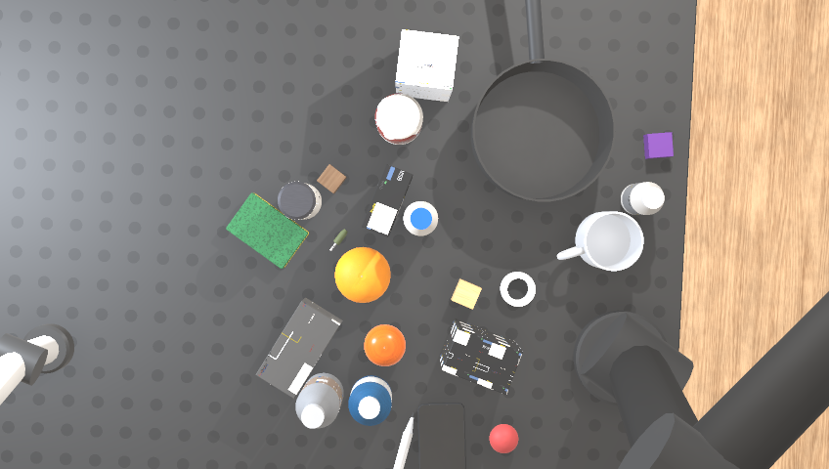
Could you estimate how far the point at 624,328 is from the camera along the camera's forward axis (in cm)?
175.2

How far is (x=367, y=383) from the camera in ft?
6.06

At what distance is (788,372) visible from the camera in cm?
129.3

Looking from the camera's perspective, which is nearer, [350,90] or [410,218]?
[410,218]

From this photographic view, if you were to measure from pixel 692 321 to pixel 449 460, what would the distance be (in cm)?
88.2

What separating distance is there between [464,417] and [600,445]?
8.15 inches

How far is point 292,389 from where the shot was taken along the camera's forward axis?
185.7 centimetres

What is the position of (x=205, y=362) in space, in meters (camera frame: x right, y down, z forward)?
(-0.309, 0.189, 1.934)

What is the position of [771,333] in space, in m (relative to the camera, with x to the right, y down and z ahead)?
(0.721, 0.200, 2.634)

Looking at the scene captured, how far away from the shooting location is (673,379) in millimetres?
1592

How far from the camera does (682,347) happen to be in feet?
8.64

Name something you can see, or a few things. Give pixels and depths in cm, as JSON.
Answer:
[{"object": "mug", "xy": [607, 241], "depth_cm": 193.1}, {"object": "bottle", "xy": [420, 218], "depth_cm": 178.8}]

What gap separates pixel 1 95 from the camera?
75.82 inches

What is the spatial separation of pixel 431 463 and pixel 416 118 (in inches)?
20.22

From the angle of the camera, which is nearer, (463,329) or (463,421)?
(463,329)

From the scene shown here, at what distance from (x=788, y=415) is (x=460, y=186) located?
763 mm

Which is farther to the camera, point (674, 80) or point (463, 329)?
point (674, 80)

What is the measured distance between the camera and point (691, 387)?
8.642 ft
